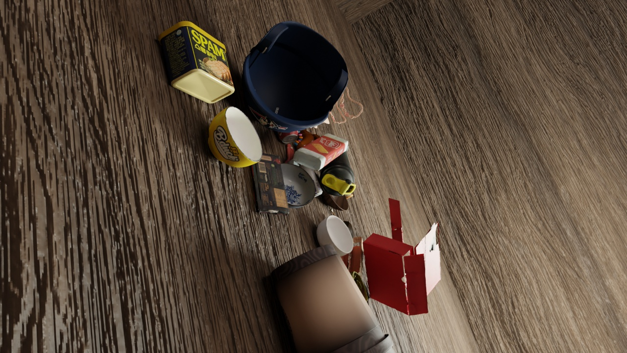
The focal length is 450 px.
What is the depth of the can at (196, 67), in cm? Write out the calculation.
Opposite edges: (186, 21), (206, 102)
True span across the line of sight ≈ 16.2 cm
Span in pixels = sqrt((206 - 186)^2 + (102 - 21)^2) = 83 px
Depth = focal length * true span / span in pixels = 450 * 16.2 / 83 = 87.8 cm
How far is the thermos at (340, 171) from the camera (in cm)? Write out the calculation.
Opposite edges: (343, 152), (343, 195)
True span across the line of sight ≈ 12.5 cm
Span in pixels = 195 - 152 = 43 px
Depth = focal length * true span / span in pixels = 450 * 12.5 / 43 = 130.8 cm
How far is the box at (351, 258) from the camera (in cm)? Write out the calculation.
Opposite edges: (355, 237), (351, 273)
True span across the line of sight ≈ 10.1 cm
Span in pixels = sqrt((355 - 351)^2 + (273 - 237)^2) = 36 px
Depth = focal length * true span / span in pixels = 450 * 10.1 / 36 = 126.2 cm
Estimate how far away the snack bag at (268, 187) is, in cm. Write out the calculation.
Opposite edges: (265, 153), (273, 213)
True span across the line of sight ≈ 12.8 cm
Span in pixels = sqrt((273 - 265)^2 + (213 - 153)^2) = 61 px
Depth = focal length * true span / span in pixels = 450 * 12.8 / 61 = 94.4 cm
